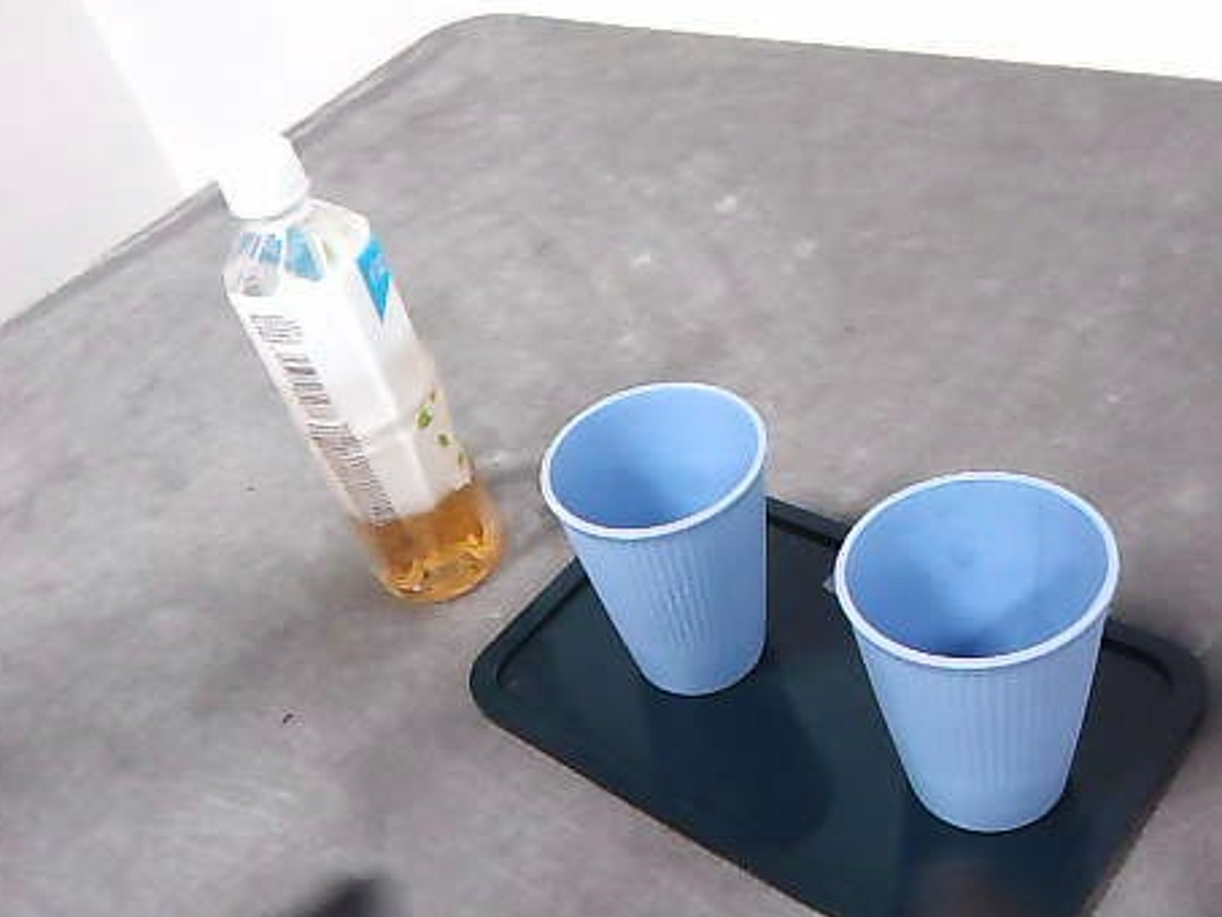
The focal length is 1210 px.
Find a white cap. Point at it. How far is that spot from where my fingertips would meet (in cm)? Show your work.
Where the fingertips would meet: at (659, 907), depth ≈ 12.3 cm
White cap: at (265, 182), depth ≈ 45.0 cm
Forward = object depth - fingertip depth = 45.0 - 12.3 = 32.7 cm
Right of the fingertips ≈ -14.2 cm
Down from the fingertips ≈ -19.0 cm
Distance = √(forward² + right² + down²) = √(32.7² + (-14.2)² + (-19.0)²) = 40.4 cm
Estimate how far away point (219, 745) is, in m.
0.542
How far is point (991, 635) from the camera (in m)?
0.436
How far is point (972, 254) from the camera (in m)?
0.661
